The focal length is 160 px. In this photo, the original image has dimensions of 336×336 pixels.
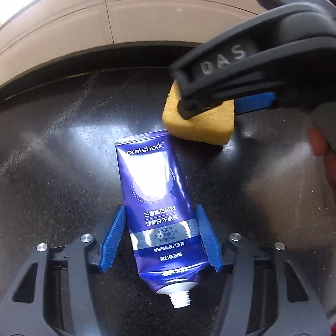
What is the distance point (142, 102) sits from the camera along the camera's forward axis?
17.4 cm

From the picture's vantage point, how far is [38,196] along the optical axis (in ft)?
0.409

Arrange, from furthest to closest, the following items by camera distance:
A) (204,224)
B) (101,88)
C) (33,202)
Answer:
1. (101,88)
2. (33,202)
3. (204,224)

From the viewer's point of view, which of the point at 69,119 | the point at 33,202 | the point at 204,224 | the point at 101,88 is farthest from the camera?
the point at 101,88

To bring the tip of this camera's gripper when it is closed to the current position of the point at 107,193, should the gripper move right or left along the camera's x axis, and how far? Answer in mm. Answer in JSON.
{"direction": "left", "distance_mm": 46}

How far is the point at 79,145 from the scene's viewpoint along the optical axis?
149 mm

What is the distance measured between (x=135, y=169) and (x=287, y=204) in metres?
0.159

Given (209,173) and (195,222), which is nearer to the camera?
(195,222)

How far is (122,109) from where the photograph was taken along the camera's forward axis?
0.169 m

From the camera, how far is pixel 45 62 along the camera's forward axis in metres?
0.172

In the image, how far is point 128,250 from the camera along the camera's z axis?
0.373 feet

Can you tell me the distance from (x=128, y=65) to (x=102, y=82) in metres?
0.050

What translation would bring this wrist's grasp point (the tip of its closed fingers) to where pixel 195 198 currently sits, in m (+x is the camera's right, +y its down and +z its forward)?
(0.031, -0.008, 0.003)

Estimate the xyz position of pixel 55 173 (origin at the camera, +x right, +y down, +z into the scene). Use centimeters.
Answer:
(-11.7, 0.6, 13.6)

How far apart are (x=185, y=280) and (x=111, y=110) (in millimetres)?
181

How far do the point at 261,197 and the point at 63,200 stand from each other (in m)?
0.193

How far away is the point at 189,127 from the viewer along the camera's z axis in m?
0.126

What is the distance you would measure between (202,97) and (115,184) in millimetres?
102

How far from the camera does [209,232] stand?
0.087 meters

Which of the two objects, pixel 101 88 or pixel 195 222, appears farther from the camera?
pixel 101 88

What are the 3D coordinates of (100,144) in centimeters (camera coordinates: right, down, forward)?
(-6.8, -2.4, 15.0)

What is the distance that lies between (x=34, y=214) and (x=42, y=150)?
7.8 centimetres

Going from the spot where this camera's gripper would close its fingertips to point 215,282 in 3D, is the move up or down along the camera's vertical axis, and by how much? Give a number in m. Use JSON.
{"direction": "down", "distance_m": 0.062}

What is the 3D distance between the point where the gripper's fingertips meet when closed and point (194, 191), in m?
0.034

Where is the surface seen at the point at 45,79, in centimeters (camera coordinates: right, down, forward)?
(-22.5, -16.7, 19.4)

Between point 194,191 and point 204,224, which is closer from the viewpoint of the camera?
point 204,224

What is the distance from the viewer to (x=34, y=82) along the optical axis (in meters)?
0.193
